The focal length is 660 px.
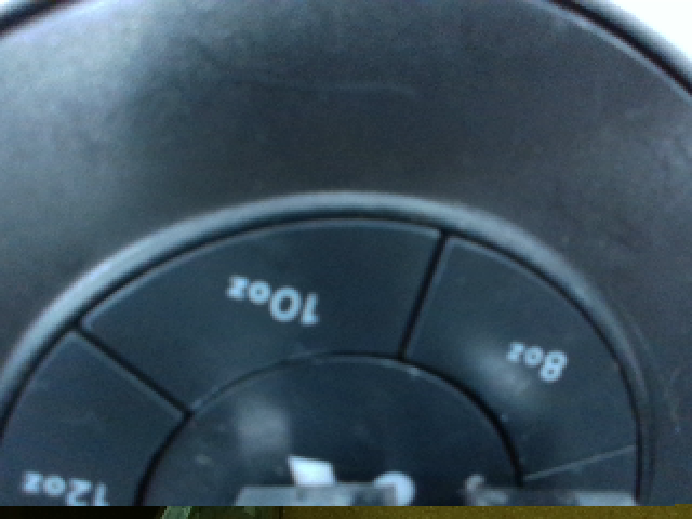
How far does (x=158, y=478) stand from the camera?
0.208 feet

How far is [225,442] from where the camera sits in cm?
6.3

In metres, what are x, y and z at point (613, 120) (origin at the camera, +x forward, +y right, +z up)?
(0.059, 0.023, 0.012)

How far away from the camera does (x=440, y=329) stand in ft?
0.20

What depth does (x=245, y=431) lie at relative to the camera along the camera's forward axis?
0.06 metres

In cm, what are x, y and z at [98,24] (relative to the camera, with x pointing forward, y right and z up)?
(5.0, -1.9, 1.7)

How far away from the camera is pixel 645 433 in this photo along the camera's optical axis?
70mm

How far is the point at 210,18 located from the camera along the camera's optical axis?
51mm

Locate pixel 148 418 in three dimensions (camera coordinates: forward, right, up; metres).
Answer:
(0.061, -0.019, -0.015)

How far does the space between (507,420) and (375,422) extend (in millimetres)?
13

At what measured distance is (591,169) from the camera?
60 millimetres

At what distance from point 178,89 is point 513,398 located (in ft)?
0.14

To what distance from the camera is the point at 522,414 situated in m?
0.07

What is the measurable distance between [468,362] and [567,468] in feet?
0.06

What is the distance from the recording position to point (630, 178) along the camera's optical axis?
0.200 feet

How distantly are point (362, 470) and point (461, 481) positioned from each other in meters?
0.01

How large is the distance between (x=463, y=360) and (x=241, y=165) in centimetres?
2.8

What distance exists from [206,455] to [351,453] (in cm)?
1.4
